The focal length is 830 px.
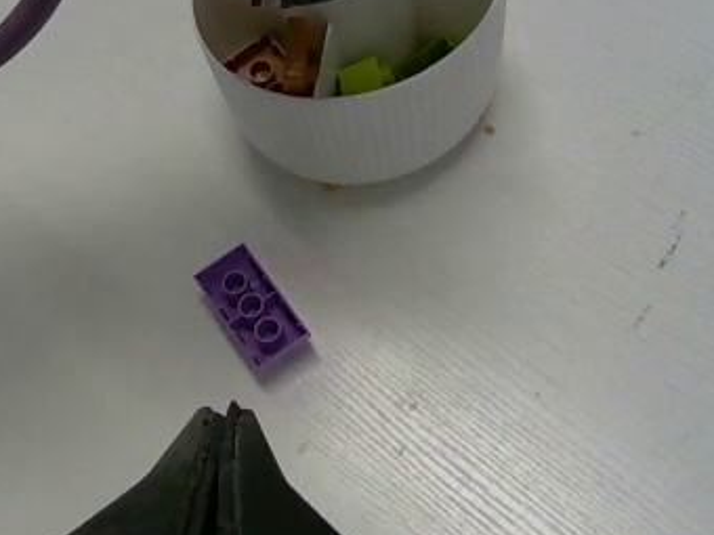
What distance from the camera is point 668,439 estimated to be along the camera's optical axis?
377 millimetres

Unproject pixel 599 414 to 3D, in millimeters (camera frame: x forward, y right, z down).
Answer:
(386, 110, 68)

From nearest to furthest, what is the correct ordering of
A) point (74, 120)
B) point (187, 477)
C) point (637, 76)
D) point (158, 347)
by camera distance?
point (187, 477)
point (158, 347)
point (637, 76)
point (74, 120)

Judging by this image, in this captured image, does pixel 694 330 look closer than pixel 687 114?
Yes

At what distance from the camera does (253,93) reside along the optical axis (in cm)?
37.8

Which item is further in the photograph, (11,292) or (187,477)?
(11,292)

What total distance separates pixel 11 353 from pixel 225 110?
0.615 feet

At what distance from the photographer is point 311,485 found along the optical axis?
0.386m

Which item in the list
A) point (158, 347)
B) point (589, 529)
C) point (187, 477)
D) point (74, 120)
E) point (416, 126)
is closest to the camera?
point (187, 477)

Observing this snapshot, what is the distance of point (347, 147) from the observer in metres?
0.397

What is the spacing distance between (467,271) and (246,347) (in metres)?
0.117

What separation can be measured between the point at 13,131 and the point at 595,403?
1.235 feet

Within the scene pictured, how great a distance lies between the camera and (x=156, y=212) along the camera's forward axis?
464mm

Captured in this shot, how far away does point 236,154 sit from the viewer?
474mm

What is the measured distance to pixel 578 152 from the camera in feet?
1.466

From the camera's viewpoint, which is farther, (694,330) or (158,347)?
(158,347)

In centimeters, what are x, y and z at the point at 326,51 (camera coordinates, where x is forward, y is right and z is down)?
(38.1, -1.5, -9.7)

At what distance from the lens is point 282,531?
0.088 m

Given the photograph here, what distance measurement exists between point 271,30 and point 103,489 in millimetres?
252

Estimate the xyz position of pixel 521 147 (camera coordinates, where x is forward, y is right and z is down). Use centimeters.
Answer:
(45.2, 8.5, -6.2)

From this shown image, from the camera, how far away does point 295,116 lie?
0.378 metres

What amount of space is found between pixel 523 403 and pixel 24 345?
0.875ft

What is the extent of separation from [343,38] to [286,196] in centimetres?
10.0
